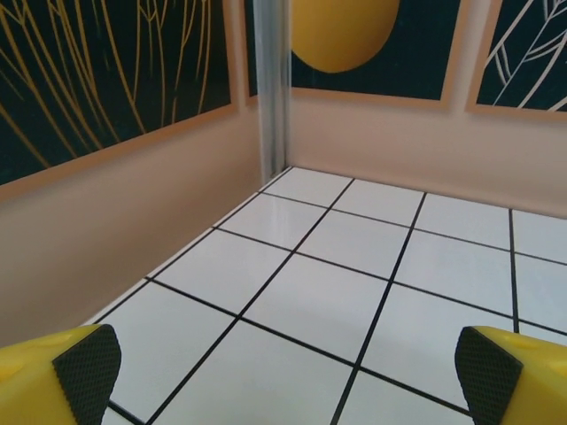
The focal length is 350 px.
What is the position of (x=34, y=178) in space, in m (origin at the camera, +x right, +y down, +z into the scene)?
(-0.192, -0.028, 0.269)

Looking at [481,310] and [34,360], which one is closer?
[34,360]

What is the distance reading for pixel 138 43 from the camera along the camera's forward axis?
330mm

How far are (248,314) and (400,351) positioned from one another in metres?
0.12

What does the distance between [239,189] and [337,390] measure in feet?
1.07

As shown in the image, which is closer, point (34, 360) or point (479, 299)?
point (34, 360)

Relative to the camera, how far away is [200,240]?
0.39 meters

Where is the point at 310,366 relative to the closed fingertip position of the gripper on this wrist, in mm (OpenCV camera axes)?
(19, 73, 152)

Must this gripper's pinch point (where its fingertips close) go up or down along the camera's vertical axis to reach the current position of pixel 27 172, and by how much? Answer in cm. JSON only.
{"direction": "up", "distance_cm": 6.7}

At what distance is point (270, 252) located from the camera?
0.36 metres

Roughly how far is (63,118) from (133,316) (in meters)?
0.17

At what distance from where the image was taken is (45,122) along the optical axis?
27.0cm

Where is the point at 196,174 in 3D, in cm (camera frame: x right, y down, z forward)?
(-10.3, -4.8, 42.3)

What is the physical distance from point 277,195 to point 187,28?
0.22 m

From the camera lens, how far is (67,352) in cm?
7.4

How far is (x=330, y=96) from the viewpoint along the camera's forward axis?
51.1 cm

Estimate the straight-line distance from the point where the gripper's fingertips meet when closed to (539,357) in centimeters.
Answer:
5.6

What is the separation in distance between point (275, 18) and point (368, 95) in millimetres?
165

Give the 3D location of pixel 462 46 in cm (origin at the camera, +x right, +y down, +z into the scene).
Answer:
(21.3, -19.9, 41.1)

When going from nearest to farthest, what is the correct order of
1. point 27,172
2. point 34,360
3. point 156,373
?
point 34,360 < point 156,373 < point 27,172

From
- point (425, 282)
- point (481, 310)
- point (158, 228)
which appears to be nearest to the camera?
point (481, 310)

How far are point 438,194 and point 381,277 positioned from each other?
9.18 inches

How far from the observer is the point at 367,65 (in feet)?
1.54

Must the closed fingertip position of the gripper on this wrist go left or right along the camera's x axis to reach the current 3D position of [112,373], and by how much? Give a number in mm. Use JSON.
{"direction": "left", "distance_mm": 46}

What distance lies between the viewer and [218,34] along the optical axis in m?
0.42

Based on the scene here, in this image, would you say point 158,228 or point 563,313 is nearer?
point 563,313

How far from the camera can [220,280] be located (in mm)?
328
